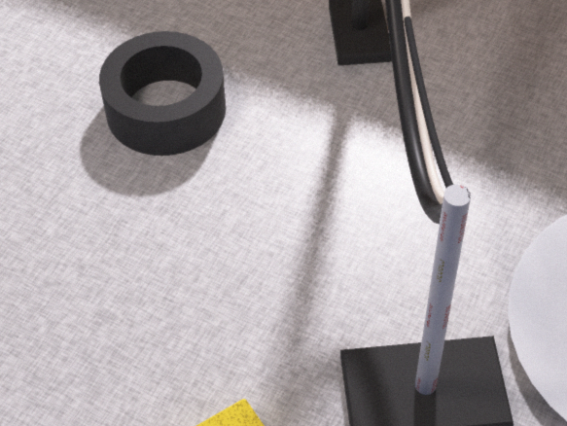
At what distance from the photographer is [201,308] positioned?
3.247ft

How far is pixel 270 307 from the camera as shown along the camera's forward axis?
38.94 inches

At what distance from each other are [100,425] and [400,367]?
9.55 inches

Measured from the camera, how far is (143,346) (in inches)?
38.15

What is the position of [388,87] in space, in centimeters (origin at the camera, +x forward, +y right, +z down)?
(113.7, 10.3, -12.3)

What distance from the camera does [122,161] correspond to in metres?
1.087

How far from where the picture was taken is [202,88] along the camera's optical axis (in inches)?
42.31

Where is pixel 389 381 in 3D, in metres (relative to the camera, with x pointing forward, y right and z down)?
(0.928, 0.085, 0.135)

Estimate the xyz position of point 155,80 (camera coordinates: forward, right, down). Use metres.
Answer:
(1.144, -0.125, -0.130)

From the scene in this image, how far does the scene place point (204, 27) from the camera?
3.905 feet

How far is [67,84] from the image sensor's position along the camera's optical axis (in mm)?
1147

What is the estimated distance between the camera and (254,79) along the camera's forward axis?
114.6 centimetres

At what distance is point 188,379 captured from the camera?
95.0cm

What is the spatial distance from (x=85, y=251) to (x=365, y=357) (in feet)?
0.879

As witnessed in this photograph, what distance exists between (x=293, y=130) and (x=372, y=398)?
0.978ft
